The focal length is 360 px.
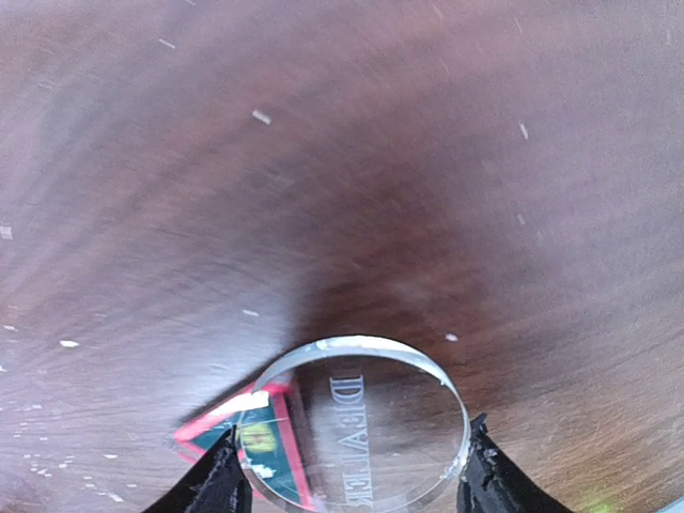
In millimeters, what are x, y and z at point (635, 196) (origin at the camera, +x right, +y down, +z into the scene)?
(88, -18, 85)

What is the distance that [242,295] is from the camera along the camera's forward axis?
0.11 meters

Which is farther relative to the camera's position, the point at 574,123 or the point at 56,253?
the point at 56,253

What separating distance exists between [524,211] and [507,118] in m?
0.03

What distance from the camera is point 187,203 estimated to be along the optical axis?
106 mm

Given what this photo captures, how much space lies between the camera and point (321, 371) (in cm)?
9.3

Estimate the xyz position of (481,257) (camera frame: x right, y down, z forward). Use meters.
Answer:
(0.037, 0.001, 0.096)

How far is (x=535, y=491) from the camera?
0.06 metres

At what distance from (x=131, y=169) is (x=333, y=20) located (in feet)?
0.27

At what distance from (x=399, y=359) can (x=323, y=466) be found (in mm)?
38

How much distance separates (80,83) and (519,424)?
20.5 cm

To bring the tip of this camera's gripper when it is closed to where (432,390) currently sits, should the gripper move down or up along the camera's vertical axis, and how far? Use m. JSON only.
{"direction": "up", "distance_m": 0.017}

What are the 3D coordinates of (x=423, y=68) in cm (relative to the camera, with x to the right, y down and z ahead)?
(2.1, -5.1, 8.9)

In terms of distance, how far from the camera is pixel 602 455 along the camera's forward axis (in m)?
0.10

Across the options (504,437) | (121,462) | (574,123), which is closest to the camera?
(574,123)

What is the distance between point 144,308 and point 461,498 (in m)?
0.12

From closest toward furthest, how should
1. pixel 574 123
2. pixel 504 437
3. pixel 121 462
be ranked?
pixel 574 123, pixel 504 437, pixel 121 462

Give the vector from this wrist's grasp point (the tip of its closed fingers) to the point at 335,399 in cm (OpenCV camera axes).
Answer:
(-0.5, -1.5, 0.1)

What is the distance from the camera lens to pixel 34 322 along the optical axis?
0.13 metres

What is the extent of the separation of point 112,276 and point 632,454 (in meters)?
0.22

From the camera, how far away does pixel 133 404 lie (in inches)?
4.97

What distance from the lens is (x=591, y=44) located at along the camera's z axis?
3.11 inches

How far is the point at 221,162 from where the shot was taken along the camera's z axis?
0.10 meters

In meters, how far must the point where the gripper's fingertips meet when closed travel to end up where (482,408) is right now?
0.04

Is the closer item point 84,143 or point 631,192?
point 631,192

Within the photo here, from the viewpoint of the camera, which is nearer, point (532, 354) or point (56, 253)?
point (532, 354)

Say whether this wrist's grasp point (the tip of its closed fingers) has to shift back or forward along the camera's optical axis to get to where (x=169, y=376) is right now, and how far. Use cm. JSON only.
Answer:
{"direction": "forward", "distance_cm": 2.8}
